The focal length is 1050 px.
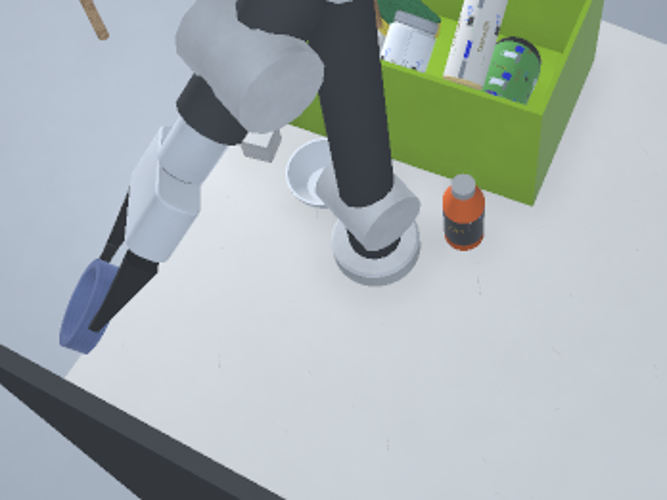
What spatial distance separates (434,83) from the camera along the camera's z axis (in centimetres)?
124.8

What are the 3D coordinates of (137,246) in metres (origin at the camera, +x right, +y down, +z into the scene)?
(-0.172, -0.004, 0.949)

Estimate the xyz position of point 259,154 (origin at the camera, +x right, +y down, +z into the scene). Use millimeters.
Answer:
(-101, -133, 1468)

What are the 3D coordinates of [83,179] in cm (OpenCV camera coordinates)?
(-57.5, -16.5, 250.0)

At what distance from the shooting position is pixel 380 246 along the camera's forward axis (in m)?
1.28

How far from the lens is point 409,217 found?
127.6 centimetres

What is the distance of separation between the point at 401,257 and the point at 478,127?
19.6cm

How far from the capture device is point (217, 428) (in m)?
1.32

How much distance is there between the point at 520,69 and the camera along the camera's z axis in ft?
4.51

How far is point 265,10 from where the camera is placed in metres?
0.87

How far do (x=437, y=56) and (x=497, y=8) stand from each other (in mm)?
231

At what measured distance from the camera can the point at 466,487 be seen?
1.24 meters

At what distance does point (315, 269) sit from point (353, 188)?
22.7 centimetres

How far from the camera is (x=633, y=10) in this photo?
99.84 inches

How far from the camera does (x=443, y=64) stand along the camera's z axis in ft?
4.98
